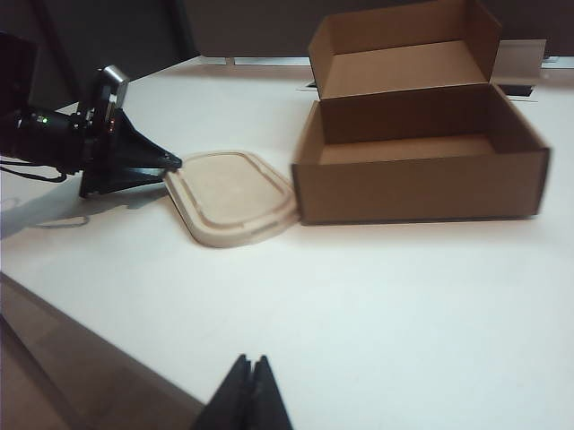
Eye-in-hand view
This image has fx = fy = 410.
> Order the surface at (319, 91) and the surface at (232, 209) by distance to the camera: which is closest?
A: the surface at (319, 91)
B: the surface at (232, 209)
B: the surface at (232, 209)
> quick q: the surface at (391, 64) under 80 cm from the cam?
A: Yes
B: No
A: Yes
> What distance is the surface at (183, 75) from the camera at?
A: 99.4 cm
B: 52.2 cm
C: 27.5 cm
A: 99.4 cm
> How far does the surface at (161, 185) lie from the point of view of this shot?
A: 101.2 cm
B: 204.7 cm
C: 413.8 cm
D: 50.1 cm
D: 50.1 cm
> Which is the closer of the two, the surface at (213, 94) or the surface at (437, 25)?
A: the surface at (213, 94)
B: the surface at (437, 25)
B: the surface at (437, 25)
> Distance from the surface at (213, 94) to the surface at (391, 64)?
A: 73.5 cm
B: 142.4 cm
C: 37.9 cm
C: 37.9 cm
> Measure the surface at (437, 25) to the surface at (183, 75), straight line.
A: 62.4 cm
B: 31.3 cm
A: 62.4 cm
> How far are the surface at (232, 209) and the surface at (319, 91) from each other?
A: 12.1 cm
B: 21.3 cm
B: 21.3 cm
